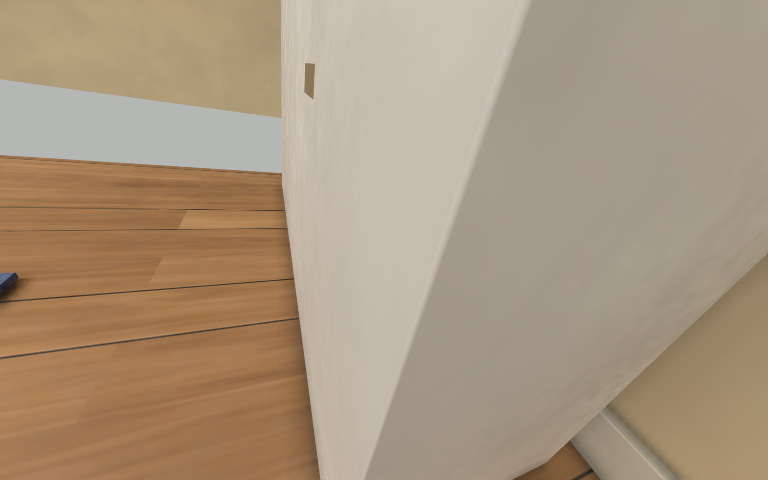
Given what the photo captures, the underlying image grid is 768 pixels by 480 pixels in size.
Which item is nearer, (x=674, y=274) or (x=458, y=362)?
(x=458, y=362)

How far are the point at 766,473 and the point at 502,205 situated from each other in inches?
19.04

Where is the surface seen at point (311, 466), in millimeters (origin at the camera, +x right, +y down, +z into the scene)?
(-97, 302, 359)

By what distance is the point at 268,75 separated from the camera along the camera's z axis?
2.414 meters

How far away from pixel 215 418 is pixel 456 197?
0.486 meters

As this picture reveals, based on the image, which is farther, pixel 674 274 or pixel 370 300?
pixel 674 274

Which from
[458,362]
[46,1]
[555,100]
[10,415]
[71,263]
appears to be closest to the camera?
[555,100]

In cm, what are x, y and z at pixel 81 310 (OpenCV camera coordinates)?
(-55.4, 12.9, 49.3)

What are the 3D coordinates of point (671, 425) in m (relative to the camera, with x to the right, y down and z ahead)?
(0.371, 0.240, 0.348)

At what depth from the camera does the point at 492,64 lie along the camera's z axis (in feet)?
0.212

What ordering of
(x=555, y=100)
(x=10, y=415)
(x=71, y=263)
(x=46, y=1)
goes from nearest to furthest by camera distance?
(x=555, y=100) → (x=10, y=415) → (x=71, y=263) → (x=46, y=1)

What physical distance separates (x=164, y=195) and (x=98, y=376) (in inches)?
27.28

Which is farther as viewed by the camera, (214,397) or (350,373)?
(214,397)

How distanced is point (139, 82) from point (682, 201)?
316.9 cm

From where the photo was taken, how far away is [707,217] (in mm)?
144

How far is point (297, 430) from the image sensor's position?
1.287 feet

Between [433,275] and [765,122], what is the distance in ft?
0.521

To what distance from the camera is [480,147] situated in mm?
71

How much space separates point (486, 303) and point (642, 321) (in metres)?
0.179

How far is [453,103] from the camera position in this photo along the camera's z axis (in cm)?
7.9

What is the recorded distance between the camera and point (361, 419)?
0.172 meters

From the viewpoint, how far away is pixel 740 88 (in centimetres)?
9.6

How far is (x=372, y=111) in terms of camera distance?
0.139 meters
